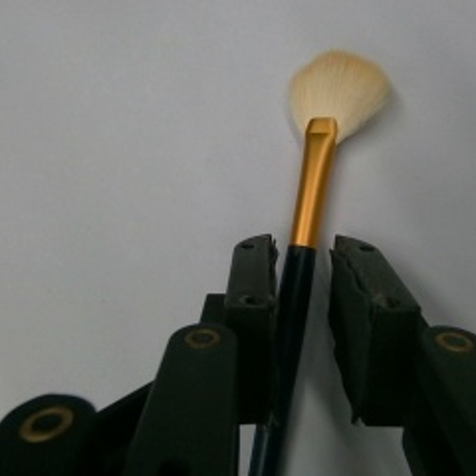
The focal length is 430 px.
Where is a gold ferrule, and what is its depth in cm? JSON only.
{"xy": [322, 129], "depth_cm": 11.3}
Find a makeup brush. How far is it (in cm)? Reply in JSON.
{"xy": [340, 86], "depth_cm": 11.6}
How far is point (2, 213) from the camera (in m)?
0.131
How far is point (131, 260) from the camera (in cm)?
12.0
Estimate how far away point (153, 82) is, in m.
0.131
